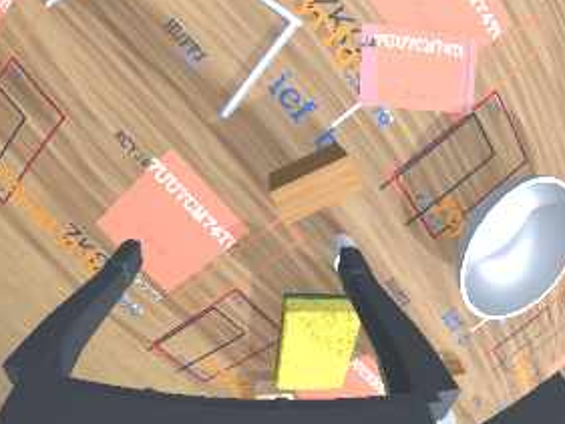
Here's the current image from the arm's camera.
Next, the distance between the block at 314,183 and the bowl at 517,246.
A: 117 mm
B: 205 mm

B

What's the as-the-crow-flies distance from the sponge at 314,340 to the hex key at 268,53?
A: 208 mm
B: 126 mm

A

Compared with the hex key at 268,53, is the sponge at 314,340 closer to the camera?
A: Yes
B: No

B

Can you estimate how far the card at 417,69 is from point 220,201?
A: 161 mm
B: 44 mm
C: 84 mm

A

